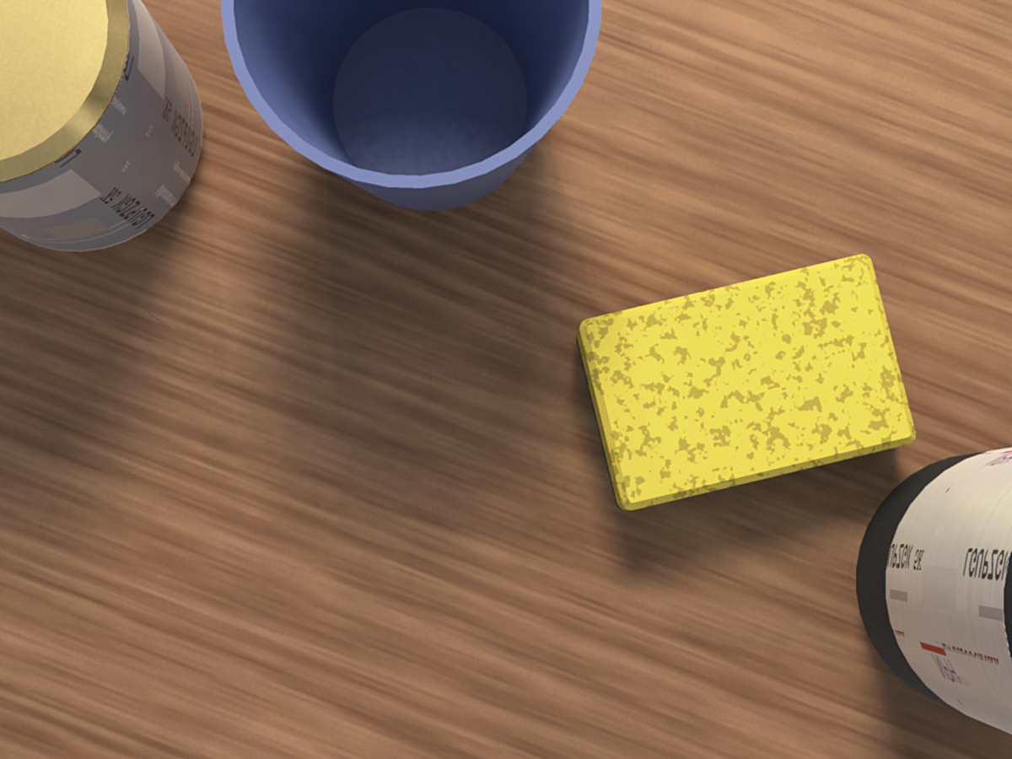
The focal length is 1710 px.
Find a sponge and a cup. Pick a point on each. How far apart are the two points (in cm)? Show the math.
Sponge: pixel (744, 382), depth ≈ 48.1 cm
Cup: pixel (412, 85), depth ≈ 51.3 cm
Gap in the image plane ≈ 13.0 cm
Depth gap = 51.3 − 48.1 = 3.2 cm
Distance = √(gap in the image plane² + depth gap²) = √(13.0² + 3.2²) = 13.4 cm
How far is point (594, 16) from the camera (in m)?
0.411
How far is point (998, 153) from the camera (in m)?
0.516
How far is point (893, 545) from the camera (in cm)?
46.3
